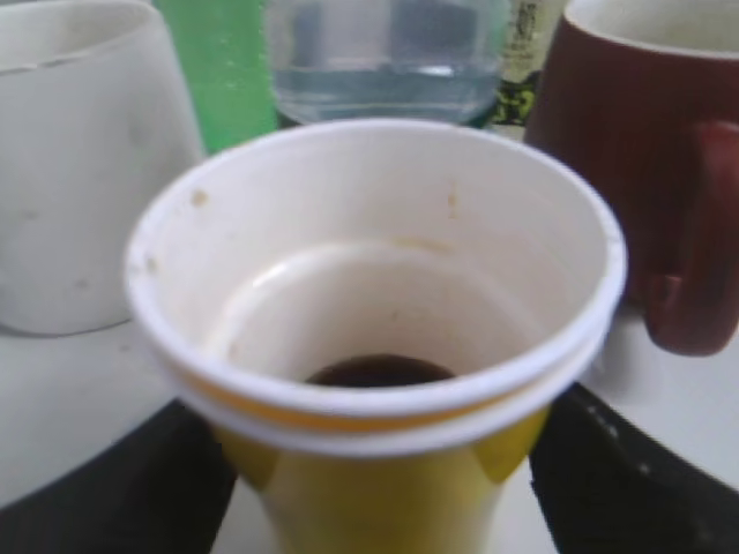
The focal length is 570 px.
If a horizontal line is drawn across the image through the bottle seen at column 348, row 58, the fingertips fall below it.
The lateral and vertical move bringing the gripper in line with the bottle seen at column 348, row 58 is 0.7 cm left and 7.2 cm up.
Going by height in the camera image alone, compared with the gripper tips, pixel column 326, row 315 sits higher.
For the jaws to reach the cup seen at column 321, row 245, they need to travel 1.2 cm left, 3.9 cm up and 0.5 cm forward.
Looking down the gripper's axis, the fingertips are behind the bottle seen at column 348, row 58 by 2.9 cm.
